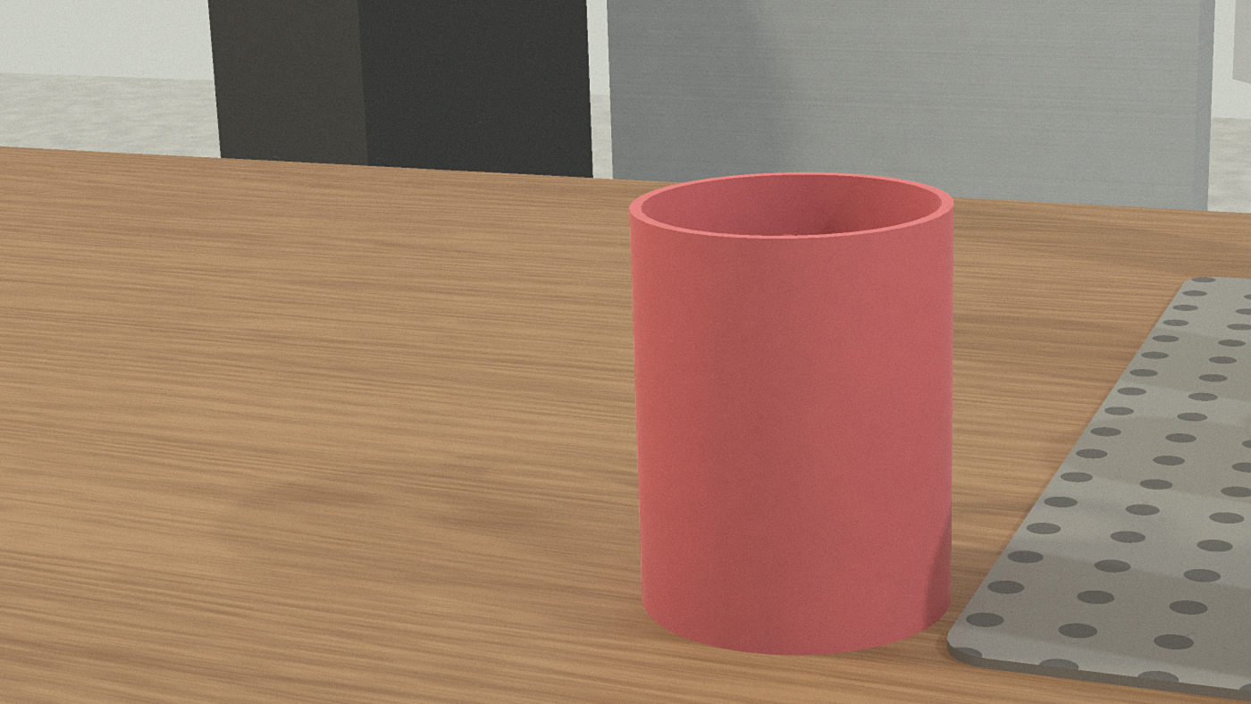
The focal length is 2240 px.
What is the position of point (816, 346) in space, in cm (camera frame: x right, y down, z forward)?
(4.6, -0.1, 54.4)

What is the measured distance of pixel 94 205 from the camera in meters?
1.16

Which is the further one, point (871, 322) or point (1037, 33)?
point (1037, 33)

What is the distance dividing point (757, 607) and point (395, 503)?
0.16 m

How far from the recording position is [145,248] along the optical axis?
1.05m

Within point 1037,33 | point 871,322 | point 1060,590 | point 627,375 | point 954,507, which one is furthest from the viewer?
point 1037,33

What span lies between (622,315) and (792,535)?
35.3 cm

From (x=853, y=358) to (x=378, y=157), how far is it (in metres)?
1.40

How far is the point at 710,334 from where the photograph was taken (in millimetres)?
549

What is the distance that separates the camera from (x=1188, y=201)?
2257 mm

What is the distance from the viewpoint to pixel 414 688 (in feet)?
1.81

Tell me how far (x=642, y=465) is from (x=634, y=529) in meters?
0.08

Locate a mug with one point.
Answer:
(793, 409)

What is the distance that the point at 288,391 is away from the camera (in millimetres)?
811

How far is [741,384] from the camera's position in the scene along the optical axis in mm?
549

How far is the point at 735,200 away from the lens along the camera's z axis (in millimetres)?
613

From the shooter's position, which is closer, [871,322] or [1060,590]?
[871,322]

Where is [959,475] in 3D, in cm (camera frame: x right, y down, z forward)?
(10.4, 3.8, 69.6)
